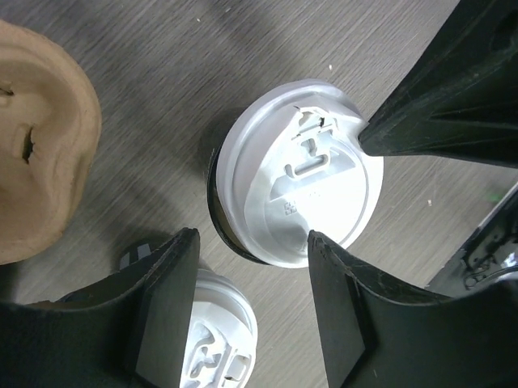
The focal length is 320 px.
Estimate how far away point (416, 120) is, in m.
0.118
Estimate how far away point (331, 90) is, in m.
0.139
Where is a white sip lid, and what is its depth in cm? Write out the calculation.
Position in the image: (295, 174)
Edge pixels: (223, 209), (359, 144)
Apparent span = sqrt((359 - 223)**2 + (209 - 144)**2) = 151 px
True span ~ 7.0 cm
Depth = focal length * true span / apparent span = 320 * 7.0 / 151 = 14.8 cm
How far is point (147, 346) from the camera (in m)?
0.079
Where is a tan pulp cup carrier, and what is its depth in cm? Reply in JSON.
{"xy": [49, 103], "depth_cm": 16.5}
